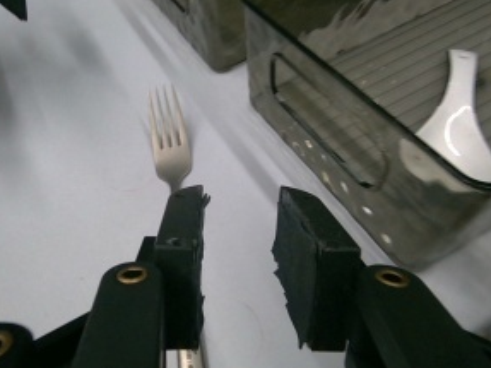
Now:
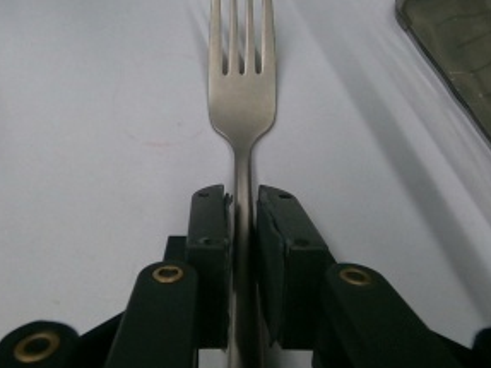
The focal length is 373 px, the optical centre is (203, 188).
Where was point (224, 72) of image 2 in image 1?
[162, 148]
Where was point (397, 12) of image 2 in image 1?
[252, 104]
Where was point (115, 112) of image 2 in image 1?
[104, 178]
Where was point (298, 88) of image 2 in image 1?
[202, 150]
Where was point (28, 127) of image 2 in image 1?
[56, 195]
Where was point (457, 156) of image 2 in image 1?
[287, 169]
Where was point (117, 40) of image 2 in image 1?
[102, 141]
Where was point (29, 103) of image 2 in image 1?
[56, 182]
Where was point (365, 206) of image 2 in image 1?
[241, 202]
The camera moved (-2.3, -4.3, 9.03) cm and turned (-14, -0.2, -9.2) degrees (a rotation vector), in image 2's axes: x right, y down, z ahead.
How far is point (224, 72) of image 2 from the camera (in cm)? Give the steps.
Match in image 1: (162, 148)
Lens distortion: small
Corrected for the turn = (162, 148) rotated by (14, 0.2, 9.2) degrees = (176, 45)
Disparity in x = 176 - 224 = -48 px
Pixels from centre = 176 - 203 = -27 px
Depth = (focal length * move right - pixels from centre * move ahead) / disparity = (373 * (-2.3) - (-27) * 9.03) / (-48) = (-857.9 - (-243.81)) / (-48) = -614.09 / (-48) = 12.8 cm
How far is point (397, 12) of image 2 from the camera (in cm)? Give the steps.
Match in image 1: (252, 104)
Lens distortion: small
Corrected for the turn = (252, 104) rotated by (14, 0.2, 9.2) degrees = (279, 11)
Disparity in x = 279 - 397 = -118 px
Pixels from centre = 279 - 203 = 76 px
Depth = (focal length * move right - pixels from centre * move ahead) / disparity = (373 * (-2.3) - 76 * 9.03) / (-118) = (-857.9 - 686.28) / (-118) = -1544.18 / (-118) = 13.1 cm
